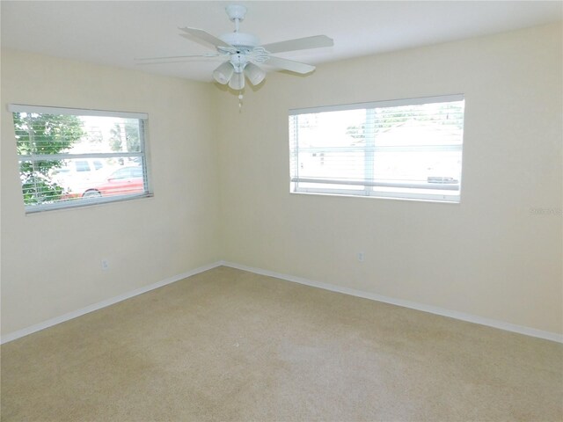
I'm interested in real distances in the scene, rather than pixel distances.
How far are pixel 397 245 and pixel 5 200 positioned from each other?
3.51 m

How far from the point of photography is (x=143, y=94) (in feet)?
12.9

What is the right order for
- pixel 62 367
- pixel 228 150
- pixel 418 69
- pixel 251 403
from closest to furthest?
pixel 251 403 < pixel 62 367 < pixel 418 69 < pixel 228 150

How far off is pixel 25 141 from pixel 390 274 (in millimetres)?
3579

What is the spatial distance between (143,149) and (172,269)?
57.8 inches

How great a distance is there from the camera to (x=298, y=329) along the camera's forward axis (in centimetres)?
323

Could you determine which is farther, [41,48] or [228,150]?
[228,150]

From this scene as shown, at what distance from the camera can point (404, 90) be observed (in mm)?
3338

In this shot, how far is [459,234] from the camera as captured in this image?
10.6 feet

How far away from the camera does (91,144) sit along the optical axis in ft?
11.8

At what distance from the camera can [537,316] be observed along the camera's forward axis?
2.98m

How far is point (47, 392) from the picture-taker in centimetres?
242

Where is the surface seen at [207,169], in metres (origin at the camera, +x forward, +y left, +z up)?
(4.74, 0.97, 0.55)

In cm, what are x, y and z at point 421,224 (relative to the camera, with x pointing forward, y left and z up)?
(342, -132, -13)

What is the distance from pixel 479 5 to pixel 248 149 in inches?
111

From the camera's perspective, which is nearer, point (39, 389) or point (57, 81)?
point (39, 389)

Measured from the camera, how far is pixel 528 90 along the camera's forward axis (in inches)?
110

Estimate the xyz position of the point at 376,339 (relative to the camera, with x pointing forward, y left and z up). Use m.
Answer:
(3.02, -0.79, -1.07)

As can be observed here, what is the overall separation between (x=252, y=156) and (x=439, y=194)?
87.3 inches

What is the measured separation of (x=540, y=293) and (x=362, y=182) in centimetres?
178

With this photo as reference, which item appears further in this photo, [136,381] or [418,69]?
[418,69]

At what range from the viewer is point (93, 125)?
3.61 metres

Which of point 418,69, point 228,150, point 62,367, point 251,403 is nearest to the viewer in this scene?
point 251,403
